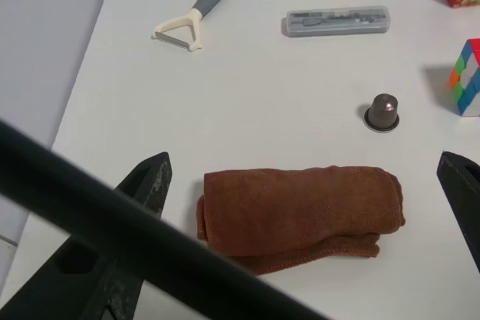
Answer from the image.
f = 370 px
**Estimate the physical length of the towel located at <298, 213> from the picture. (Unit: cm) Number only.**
16.4

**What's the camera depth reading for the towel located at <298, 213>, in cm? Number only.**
28.3

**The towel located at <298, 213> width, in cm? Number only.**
7.5

